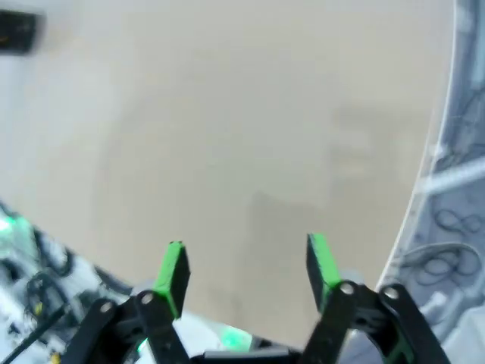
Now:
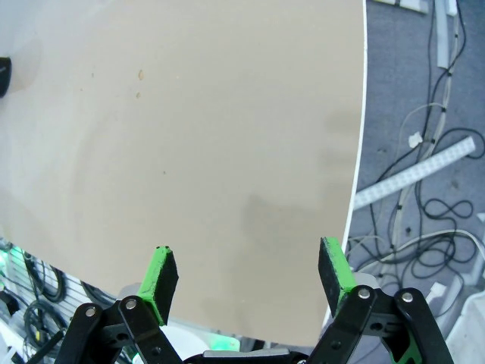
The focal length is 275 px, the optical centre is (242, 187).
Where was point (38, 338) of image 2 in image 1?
[37, 312]
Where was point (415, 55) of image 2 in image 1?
hidden
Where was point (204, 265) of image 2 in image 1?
[241, 266]
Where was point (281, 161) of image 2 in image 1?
[340, 171]
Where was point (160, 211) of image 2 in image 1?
[199, 207]
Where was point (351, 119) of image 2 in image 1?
[415, 139]
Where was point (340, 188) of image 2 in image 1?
[394, 206]
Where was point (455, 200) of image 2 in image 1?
[466, 214]
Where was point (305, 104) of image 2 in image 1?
[373, 117]
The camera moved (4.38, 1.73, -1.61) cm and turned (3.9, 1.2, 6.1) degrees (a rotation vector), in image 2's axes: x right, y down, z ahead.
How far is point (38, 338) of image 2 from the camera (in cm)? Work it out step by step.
Same point in image 1: (37, 312)
Lens distortion: too large to triangulate
Depth ≈ 62.1 cm
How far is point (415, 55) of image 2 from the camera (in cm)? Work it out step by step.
Same point in image 1: hidden, so can't triangulate
Depth ≈ 85.1 cm
